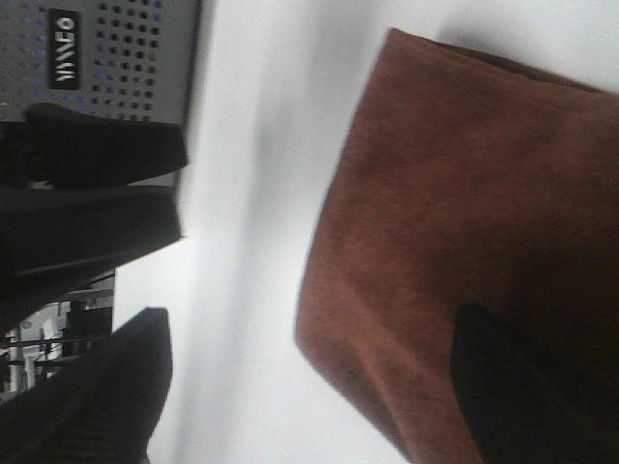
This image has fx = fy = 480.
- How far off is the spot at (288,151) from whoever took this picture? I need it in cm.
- 25.4 centimeters
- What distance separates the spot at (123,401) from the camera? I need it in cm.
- 9.3 centimeters
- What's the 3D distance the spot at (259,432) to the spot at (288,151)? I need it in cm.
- 16.9 centimeters
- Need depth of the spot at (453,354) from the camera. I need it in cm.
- 12.1 centimeters
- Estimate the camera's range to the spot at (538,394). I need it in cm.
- 8.2 centimeters
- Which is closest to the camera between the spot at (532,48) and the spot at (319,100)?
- the spot at (532,48)
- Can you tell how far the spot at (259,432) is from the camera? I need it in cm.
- 29.1 centimeters
